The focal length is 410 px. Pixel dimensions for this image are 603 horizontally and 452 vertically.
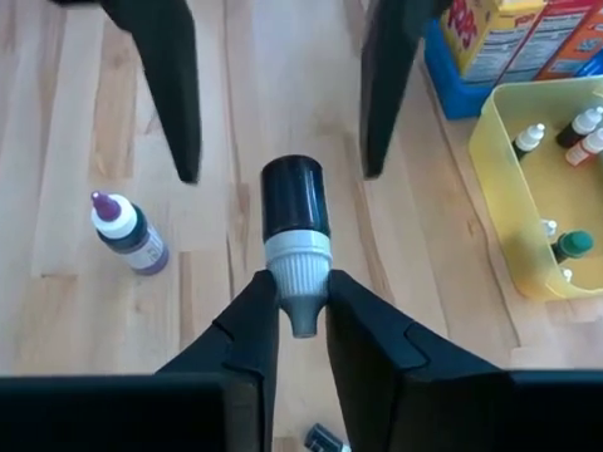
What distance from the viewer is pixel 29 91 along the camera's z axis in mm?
414

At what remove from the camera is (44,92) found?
414 millimetres

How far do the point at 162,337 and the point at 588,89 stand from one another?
16.92 inches

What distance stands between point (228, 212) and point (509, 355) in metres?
0.265

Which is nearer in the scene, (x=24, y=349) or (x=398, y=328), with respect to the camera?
(x=398, y=328)

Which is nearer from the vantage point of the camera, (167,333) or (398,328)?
(398,328)

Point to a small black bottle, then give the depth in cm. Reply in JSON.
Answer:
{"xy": [293, 201], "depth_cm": 11.1}

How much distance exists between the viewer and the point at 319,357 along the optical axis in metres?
0.329

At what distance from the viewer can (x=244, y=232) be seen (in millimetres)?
366

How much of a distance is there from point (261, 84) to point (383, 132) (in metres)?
0.349

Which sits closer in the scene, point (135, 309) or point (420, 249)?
point (135, 309)

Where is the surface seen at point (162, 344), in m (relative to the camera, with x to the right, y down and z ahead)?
(-0.113, 0.097, 0.324)

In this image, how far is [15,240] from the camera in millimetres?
349

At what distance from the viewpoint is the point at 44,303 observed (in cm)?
32.9

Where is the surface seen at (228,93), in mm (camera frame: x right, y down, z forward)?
(-78, -140, 427)

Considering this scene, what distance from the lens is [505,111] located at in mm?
389

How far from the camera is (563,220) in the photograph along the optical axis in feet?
1.278

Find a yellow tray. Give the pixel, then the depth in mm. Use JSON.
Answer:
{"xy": [555, 176], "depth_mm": 408}

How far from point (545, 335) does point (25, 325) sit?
43.0cm
